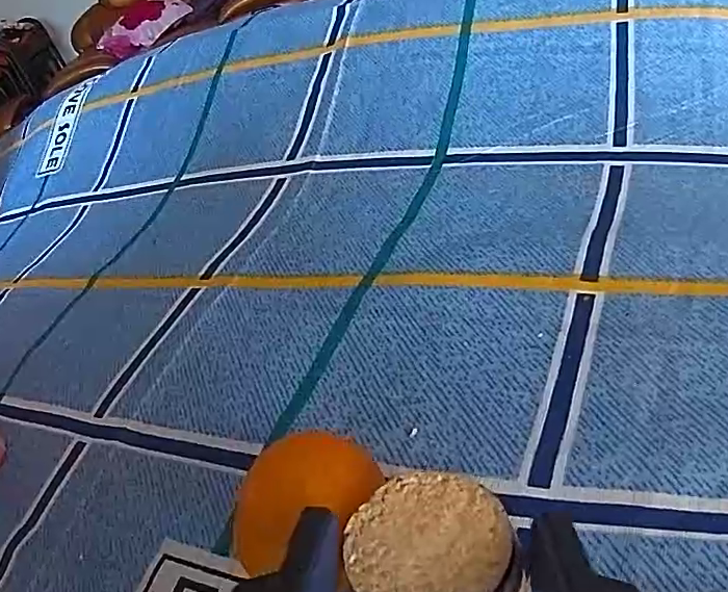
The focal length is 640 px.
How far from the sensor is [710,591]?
0.354ft

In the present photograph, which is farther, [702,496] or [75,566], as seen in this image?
[75,566]

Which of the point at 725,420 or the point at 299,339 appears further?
the point at 299,339

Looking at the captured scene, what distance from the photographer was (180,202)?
1.093 ft

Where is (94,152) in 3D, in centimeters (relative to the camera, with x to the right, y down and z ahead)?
(-18.8, -10.2, 40.9)

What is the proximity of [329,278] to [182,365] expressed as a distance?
0.063m

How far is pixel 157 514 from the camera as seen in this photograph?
6.86 inches

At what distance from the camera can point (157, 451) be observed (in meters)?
0.193

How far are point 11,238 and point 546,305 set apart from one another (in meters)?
0.376

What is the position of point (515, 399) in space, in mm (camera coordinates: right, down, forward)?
(41, 28, 168)

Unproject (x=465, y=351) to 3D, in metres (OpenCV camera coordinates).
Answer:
(0.030, 0.016, 0.188)

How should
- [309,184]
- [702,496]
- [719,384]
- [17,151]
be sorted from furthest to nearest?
[17,151], [309,184], [719,384], [702,496]

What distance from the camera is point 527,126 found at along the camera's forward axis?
26.5 centimetres

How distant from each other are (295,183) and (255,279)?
6.6 centimetres

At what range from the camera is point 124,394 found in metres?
0.221

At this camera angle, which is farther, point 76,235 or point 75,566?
point 76,235

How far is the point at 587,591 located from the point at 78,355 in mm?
230

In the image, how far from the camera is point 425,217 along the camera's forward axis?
24.9 centimetres

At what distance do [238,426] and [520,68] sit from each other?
7.98 inches

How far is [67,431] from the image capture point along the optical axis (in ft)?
0.713

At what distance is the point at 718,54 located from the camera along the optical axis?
9.24 inches

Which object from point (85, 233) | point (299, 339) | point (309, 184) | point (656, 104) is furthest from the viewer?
point (85, 233)

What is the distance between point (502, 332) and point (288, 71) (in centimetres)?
22.5
